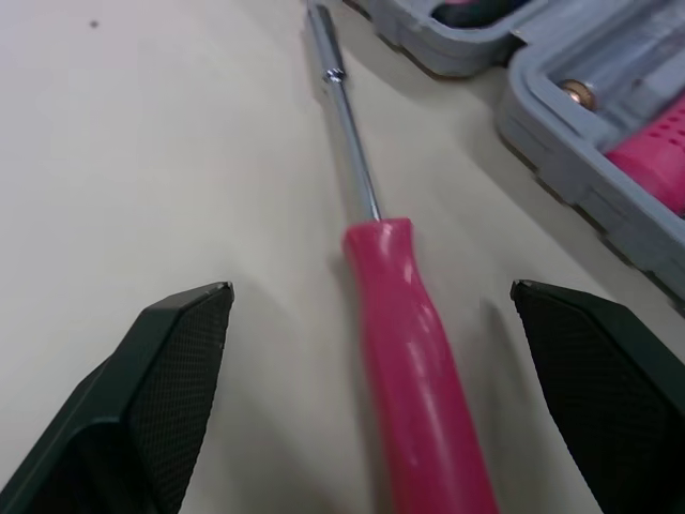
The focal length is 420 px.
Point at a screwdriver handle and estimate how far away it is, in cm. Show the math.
Position in the image: (411, 353)
Opposite edges: (369, 385), (454, 361)
Size in the image = √((454 - 369)² + (385 - 361)²) = 88 px
Real size ≈ 1.9 cm
Depth = focal length × real size / size in the image = 420 × 1.9 / 88 = 9.1 cm
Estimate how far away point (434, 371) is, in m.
0.088
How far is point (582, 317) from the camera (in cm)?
7.3
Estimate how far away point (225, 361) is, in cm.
10.4
